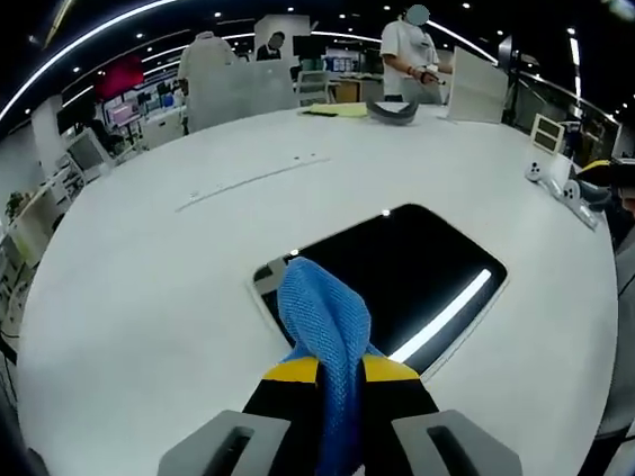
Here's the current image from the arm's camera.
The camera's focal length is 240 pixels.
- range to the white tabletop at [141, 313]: 186 mm
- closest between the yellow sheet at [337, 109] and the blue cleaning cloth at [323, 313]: the blue cleaning cloth
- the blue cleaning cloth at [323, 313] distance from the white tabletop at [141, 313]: 202 mm
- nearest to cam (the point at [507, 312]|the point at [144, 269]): the point at [507, 312]
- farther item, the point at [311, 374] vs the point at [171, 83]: the point at [171, 83]
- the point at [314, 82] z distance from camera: 2541 mm
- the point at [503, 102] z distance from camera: 983 mm
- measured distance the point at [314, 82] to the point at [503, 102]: 2250 mm
